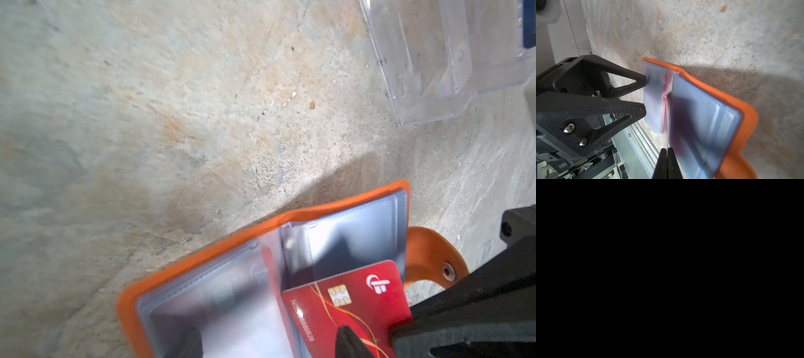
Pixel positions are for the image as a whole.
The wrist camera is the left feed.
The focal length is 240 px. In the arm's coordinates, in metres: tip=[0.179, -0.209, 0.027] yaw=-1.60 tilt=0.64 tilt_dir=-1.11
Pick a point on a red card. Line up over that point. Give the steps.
Red card: at (346, 299)
Spot straight below the gripper: (243, 316)
Error right in the picture ≈ 0.043 m
Error up in the picture ≈ 0.003 m
Picture right, in the arm's axes = (cos(yaw), sin(yaw)) = (cos(-1.60), sin(-1.60)) = (-0.029, -1.000)
Picture up, in the arm's axes = (-sin(yaw), cos(yaw)) = (1.000, -0.029)
Move = error right × picture right + error up × picture up = 0.043 × (-0.029, -1.000) + 0.003 × (1.000, -0.029) = (0.002, -0.043) m
Target = tip + move = (0.179, -0.209) + (0.002, -0.043) = (0.181, -0.252) m
Length of the move = √(0.002² + (-0.043)²) = 0.043 m
Lined up to begin with (within 0.02 m)? 0.043 ≥ 0.02, so no
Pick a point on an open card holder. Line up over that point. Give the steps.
Open card holder: at (222, 288)
Spot straight below the gripper: (243, 316)
Error right in the picture ≈ -0.008 m
Error up in the picture ≈ 0.015 m
Picture right, in the arm's axes = (cos(yaw), sin(yaw)) = (cos(-1.60), sin(-1.60)) = (-0.029, -1.000)
Picture up, in the arm's axes = (-sin(yaw), cos(yaw)) = (1.000, -0.029)
Move = error right × picture right + error up × picture up = -0.008 × (-0.029, -1.000) + 0.015 × (1.000, -0.029) = (0.015, 0.008) m
Target = tip + move = (0.179, -0.209) + (0.015, 0.008) = (0.194, -0.201) m
Length of the move = √(0.015² + 0.008²) = 0.017 m
Lined up to begin with (within 0.02 m)? 0.017 < 0.02, so yes
